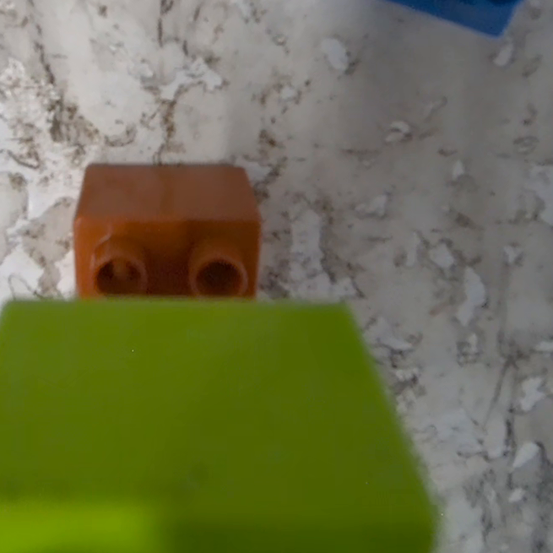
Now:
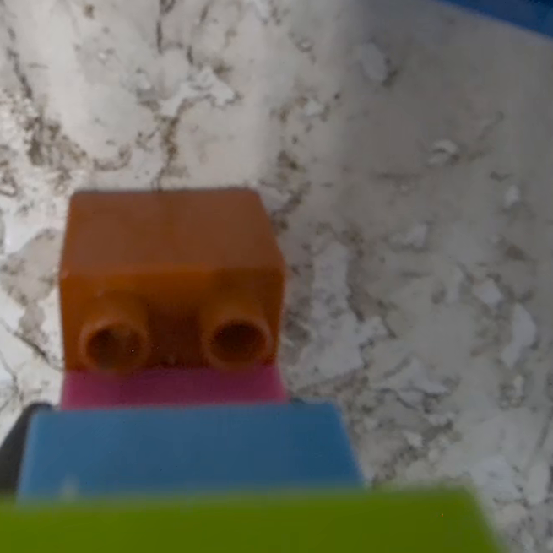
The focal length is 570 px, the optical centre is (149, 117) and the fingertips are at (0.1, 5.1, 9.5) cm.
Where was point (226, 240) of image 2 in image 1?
[212, 198]
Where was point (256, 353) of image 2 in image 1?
[235, 290]
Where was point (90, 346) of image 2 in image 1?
[97, 278]
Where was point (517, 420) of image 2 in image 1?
[474, 376]
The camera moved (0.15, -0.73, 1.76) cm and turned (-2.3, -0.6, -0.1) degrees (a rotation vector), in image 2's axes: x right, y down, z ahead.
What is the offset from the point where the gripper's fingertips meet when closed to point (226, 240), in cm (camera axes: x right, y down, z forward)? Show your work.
Match in image 1: (212, 198)
Lens distortion: small
Without the rotation = (212, 198) rotated by (2.3, 0.6, 0.1) degrees = (218, 175)
Disparity in y = 175 − 240 = -65 px
Pixels from centre = 175 − 117 = 58 px
Depth = (focal length × move down − pixels from centre × move ahead) ÷ disparity = (570 × (-0.73) − 58 × 1.76) ÷ (-65) = (-416.1 − 102.08) ÷ (-65) = -518.18 ÷ (-65) = 8.0 cm
Right of the camera = (x − centre x) × depth ÷ focal length = (226 − 149) × 8.0 ÷ 570 = 1.1 cm
Down from the camera = (y − centre y) × depth ÷ focal length = (240 − 117) × 8.0 ÷ 570 = 1.7 cm
Offset = (right, down, depth) − fingertips = (1.1, 1.7, 8.0) − (0.1, 5.1, 9.5) = (1.0, -3.4, -1.5) cm
Between the fingers? no
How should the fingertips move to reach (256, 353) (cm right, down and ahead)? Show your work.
Match in image 1: (235, 290)
Lens distortion: small
Without the rotation = (235, 290) rotated by (2.3, 0.6, 0.1) degrees = (240, 266)
Disparity in y = 266 − 353 = -87 px
Pixels from centre = 266 − 117 = 149 px
Depth = (focal length × move down − pixels from centre × move ahead) ÷ disparity = (570 × (-0.73) − 149 × 1.76) ÷ (-87) = (-416.1 − 262.24) ÷ (-87) = -678.34 ÷ (-87) = 7.8 cm
Right of the camera ≈ 1.5 cm
Down from the camera ≈ 3.0 cm
Offset = (right, down, depth) − fingertips = (1.5, 3.0, 7.8) − (0.1, 5.1, 9.5) = (1.4, -2.1, -1.7) cm
Between the fingers? no
